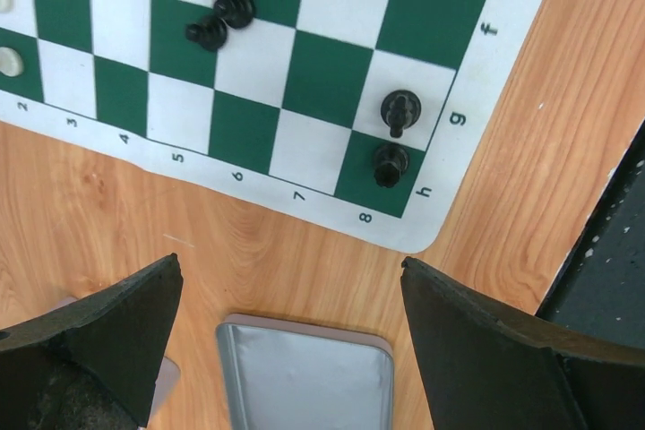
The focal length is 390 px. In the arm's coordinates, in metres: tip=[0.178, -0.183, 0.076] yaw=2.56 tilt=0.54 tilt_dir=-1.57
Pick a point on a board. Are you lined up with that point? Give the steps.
Board: at (249, 120)
Going straight down, the gripper lands at: (331, 199)
Error right in the image ≈ -0.045 m
Error up in the image ≈ 0.040 m
Image right, in the arm's axes = (cos(yaw), sin(yaw)) = (cos(2.56), sin(2.56)) = (-0.836, 0.549)
Image up, in the arm's axes = (-sin(yaw), cos(yaw)) = (-0.549, -0.836)
Move = error right × image right + error up × image up = -0.045 × (-0.836, 0.549) + 0.040 × (-0.549, -0.836) = (0.016, -0.058) m
Target = tip + move = (0.178, -0.183) + (0.016, -0.058) = (0.194, -0.241) m
Distance to move = √(0.016² + (-0.058)²) = 0.060 m
Lined up (within 0.02 m)? 0.060 ≥ 0.02, so no
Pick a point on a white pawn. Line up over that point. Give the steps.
White pawn: at (6, 62)
Going straight down, the gripper lands at: (331, 199)
Error right in the image ≈ -0.195 m
Error up in the image ≈ 0.065 m
Image right, in the arm's axes = (cos(yaw), sin(yaw)) = (cos(2.56), sin(2.56)) = (-0.836, 0.549)
Image up, in the arm's axes = (-sin(yaw), cos(yaw)) = (-0.549, -0.836)
Move = error right × image right + error up × image up = -0.195 × (-0.836, 0.549) + 0.065 × (-0.549, -0.836) = (0.127, -0.161) m
Target = tip + move = (0.178, -0.183) + (0.127, -0.161) = (0.305, -0.344) m
Distance to move = √(0.127² + (-0.161)²) = 0.205 m
Lined up before the move (within 0.02 m)? 0.205 ≥ 0.02, so no
